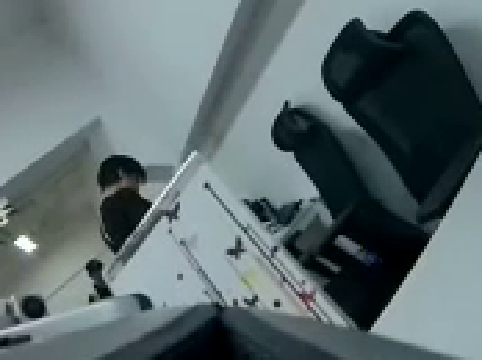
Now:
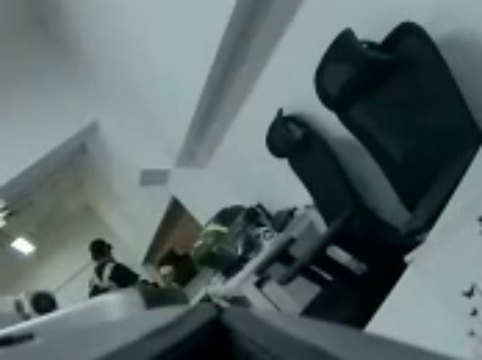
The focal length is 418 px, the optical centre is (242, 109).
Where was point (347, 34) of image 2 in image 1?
[355, 24]
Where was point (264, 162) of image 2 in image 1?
[270, 155]
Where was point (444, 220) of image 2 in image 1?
[454, 210]
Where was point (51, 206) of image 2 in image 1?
[53, 204]
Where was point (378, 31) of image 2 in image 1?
[385, 21]
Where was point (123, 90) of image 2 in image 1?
[127, 86]
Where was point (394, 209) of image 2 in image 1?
[402, 200]
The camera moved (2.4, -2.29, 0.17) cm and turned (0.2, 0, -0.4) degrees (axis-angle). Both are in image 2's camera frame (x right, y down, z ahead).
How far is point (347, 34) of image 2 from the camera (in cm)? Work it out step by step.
In image 1: (355, 24)
Lens distortion: small
Without the rotation = (355, 24) rotated by (-0.2, 0, 0.4) degrees = (356, 26)
Disparity in x = 356 − 347 = 9 px, too small to triangulate
Depth ≈ 104.3 cm
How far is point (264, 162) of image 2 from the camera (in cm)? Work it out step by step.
In image 1: (270, 155)
Lens distortion: small
Without the rotation = (270, 155) rotated by (-0.2, 0, 0.4) degrees = (270, 157)
Disparity in x = 270 − 264 = 6 px, too small to triangulate
Depth ≈ 209.5 cm
